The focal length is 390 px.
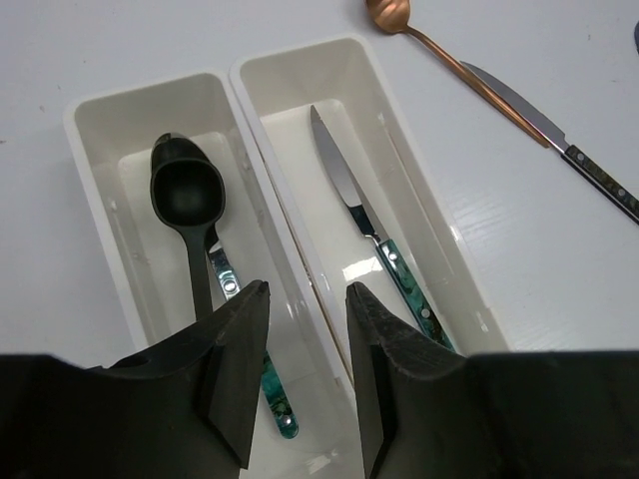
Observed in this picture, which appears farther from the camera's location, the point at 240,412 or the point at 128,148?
the point at 128,148

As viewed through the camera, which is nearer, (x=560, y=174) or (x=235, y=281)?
(x=235, y=281)

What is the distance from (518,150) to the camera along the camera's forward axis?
33.2 centimetres

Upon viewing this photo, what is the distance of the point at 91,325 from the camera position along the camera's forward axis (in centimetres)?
25.0

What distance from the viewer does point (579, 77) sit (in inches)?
14.21

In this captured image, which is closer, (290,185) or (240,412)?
(240,412)

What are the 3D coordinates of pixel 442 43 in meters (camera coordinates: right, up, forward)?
(0.107, 0.180, 0.346)

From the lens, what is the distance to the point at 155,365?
72mm

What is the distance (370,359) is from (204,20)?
331mm

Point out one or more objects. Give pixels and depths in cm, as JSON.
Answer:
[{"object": "white tray", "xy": [95, 191], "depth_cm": 20.9}]

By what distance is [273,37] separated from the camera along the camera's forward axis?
0.321m

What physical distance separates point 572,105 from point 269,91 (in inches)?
10.93

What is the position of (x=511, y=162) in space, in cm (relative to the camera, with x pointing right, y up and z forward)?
(16.0, 7.0, 32.8)

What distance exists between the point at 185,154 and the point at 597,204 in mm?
334

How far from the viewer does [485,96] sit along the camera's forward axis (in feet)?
1.104

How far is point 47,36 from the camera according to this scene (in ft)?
0.956

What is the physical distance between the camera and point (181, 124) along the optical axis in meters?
0.266

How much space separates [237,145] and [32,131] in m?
0.151
